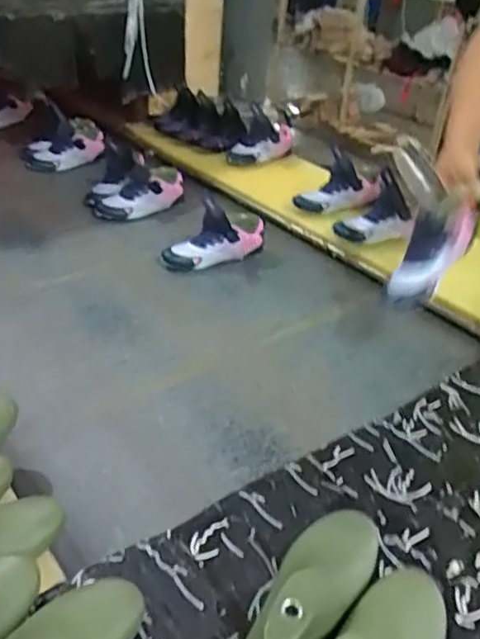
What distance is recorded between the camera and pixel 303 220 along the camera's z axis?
139.6 centimetres

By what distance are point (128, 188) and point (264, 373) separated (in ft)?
2.150

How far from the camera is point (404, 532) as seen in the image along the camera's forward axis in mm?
660

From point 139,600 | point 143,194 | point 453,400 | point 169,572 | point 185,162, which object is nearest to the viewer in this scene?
point 139,600

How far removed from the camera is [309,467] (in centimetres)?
72.7

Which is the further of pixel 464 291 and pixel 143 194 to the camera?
pixel 143 194

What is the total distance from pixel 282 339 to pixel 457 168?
41.1 cm

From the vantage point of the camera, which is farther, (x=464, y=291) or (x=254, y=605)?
(x=464, y=291)

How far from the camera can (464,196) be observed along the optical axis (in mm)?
1065

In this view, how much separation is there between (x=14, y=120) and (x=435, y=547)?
5.887 feet

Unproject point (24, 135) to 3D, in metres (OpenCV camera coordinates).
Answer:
(-0.702, -0.598, 2.015)

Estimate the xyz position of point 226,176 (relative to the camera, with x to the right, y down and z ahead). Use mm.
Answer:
(-37, -394, 1724)

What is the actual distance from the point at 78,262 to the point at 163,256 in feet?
0.542

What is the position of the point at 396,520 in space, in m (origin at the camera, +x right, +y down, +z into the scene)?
(0.166, 0.214, 0.673)

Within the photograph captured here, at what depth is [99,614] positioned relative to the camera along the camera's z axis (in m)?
0.506

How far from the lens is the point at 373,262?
1.292 meters

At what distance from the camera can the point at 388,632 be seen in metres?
0.507

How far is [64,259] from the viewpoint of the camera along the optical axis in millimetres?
1167

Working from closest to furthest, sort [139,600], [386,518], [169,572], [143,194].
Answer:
[139,600], [169,572], [386,518], [143,194]

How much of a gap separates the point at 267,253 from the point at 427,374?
459 mm

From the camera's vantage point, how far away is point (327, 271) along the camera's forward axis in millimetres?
1286

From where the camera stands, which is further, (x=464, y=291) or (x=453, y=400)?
(x=464, y=291)

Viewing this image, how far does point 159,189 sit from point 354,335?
612 millimetres
